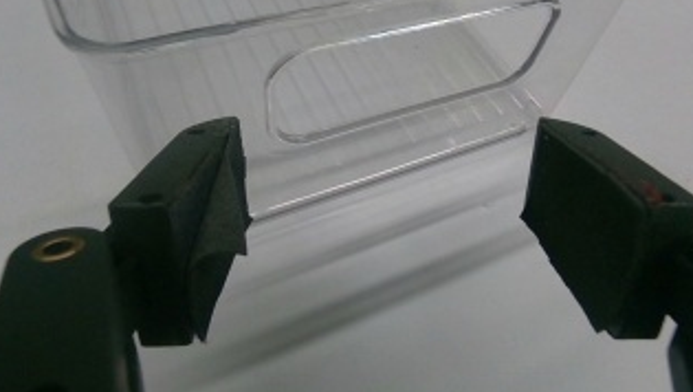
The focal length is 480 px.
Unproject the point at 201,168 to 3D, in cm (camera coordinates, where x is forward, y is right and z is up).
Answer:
(8.5, -2.5, 0.5)

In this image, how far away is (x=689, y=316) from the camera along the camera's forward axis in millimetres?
71

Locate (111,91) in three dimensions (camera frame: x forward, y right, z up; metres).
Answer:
(0.098, -0.047, 0.021)

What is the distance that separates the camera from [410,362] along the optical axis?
14.2 cm

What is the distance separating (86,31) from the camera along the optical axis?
0.200 m

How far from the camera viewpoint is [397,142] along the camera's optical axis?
0.183m

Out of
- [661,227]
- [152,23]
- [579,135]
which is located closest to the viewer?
[661,227]

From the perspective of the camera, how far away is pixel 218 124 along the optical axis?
10.9 centimetres

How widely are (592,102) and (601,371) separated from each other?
4.66 inches

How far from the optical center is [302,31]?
0.102 metres

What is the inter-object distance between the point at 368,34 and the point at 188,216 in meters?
0.060

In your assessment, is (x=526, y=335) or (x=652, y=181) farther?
(x=526, y=335)

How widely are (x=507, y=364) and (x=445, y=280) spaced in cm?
3.1

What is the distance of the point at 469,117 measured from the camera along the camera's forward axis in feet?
0.636

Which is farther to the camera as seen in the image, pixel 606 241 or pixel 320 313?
pixel 320 313

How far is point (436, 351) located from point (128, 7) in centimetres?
19.0

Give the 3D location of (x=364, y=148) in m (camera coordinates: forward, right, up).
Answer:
(0.180, 0.007, 0.018)

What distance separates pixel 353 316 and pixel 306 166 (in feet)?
0.186

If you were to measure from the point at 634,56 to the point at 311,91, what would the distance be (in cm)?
16.3

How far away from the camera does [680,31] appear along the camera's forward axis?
0.799 ft

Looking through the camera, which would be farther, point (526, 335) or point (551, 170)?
point (526, 335)

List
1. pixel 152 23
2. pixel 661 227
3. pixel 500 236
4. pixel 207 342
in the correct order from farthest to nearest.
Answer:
pixel 152 23 → pixel 500 236 → pixel 207 342 → pixel 661 227

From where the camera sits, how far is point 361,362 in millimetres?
141
